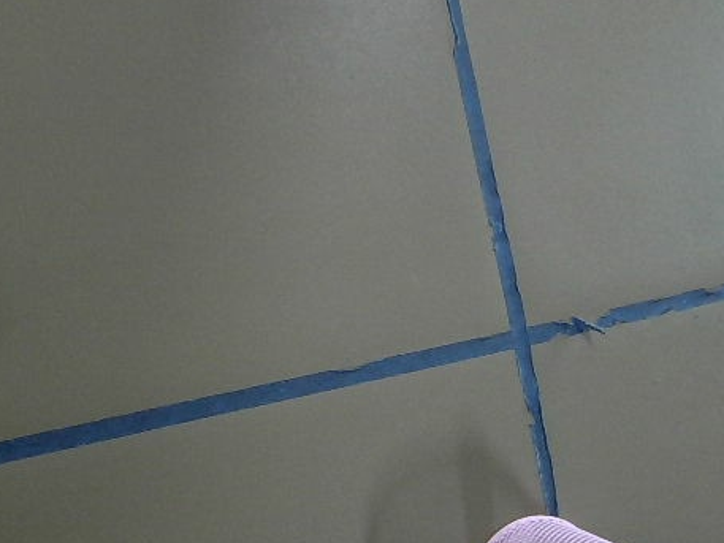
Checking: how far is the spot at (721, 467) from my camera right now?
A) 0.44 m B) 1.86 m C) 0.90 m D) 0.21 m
A
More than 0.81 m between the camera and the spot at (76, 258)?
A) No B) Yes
A
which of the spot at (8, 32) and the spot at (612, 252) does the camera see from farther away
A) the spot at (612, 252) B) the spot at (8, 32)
A
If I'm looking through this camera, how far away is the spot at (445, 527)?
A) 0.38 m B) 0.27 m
A
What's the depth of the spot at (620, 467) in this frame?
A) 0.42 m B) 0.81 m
A
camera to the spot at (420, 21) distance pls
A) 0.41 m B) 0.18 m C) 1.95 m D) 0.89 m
A
